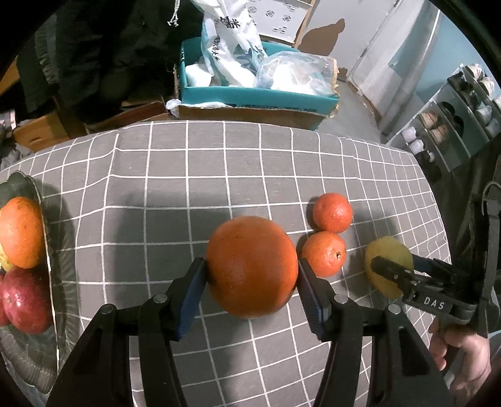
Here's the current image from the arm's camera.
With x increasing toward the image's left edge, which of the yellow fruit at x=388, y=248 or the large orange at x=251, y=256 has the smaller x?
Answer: the yellow fruit
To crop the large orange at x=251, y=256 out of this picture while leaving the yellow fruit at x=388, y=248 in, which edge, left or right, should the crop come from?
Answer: left
